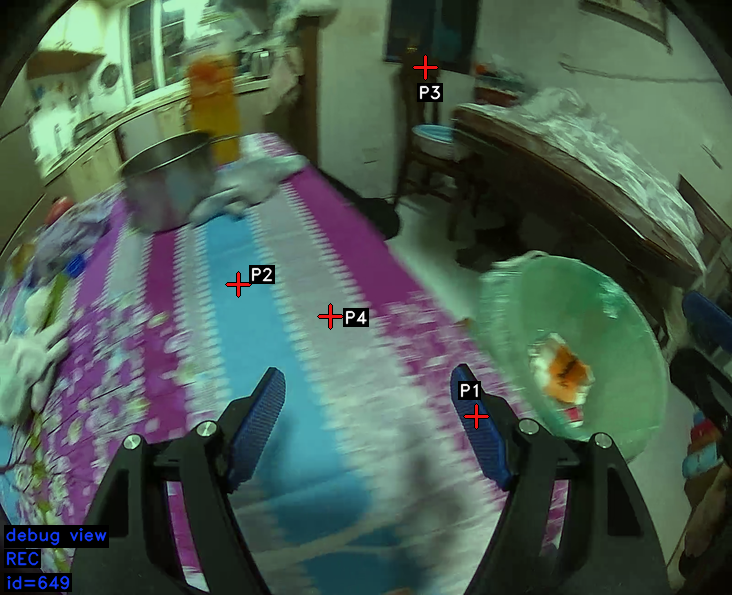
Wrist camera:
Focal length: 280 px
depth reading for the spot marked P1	8.6 centimeters.
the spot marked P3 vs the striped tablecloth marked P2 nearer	The striped tablecloth marked P2.
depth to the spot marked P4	21.1 centimeters.
